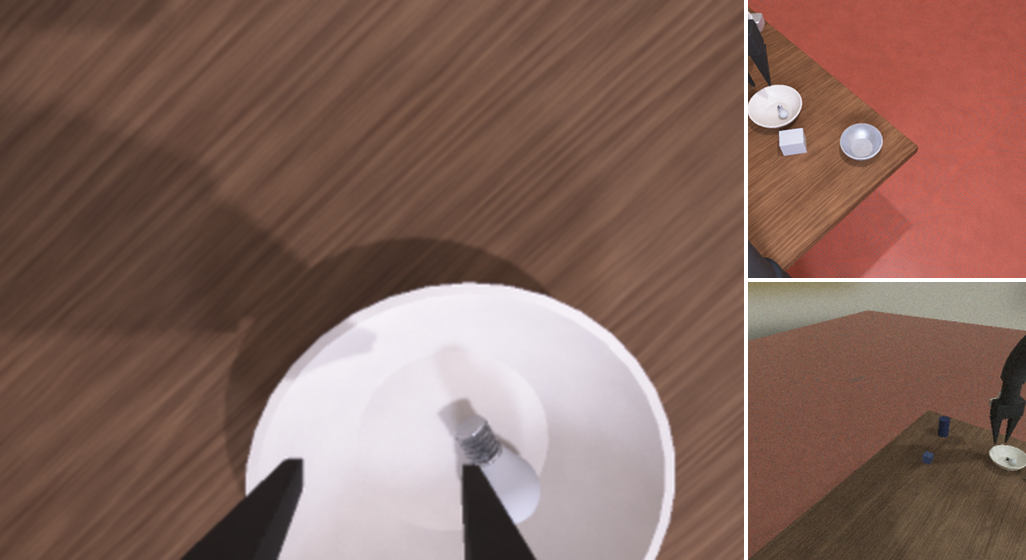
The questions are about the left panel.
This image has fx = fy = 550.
The distance from the bowl at (406, 466) to the bulb at (501, 468) is 1.4 inches.
Relative to the camera, the bulb at (501, 468) sits at a depth of 6.9 inches.
The distance between the camera and the bowl at (406, 466) comes out to 7.7 inches.
The distance between the camera and the point at (725, 274) comes out to 7.2 inches.
From the look of it, the point at (43, 495) is 8.1 inches from the camera.
The point at (131, 453) is at a depth of 8.0 inches.
From the lens, the point at (221, 397) is about 7.8 inches away.
The camera is separated from the point at (64, 45) by 7.0 inches.
